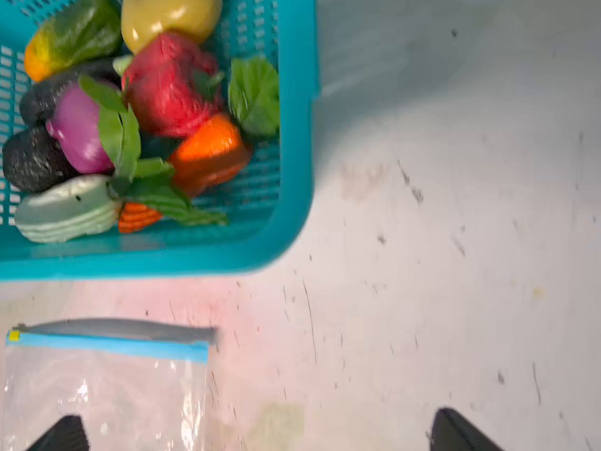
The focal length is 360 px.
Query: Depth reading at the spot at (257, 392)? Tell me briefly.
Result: I'd say 25.1 cm.
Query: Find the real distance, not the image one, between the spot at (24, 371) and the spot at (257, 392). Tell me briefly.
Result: Estimated: 27.5 cm.
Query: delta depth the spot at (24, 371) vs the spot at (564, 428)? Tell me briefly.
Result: 14.4 cm more distance.
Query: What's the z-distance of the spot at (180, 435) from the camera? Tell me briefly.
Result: 27.0 cm from the camera.
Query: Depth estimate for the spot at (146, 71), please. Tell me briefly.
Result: Maybe 24.2 cm.
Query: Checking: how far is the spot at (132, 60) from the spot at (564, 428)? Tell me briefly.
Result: They're about 33.4 cm apart.
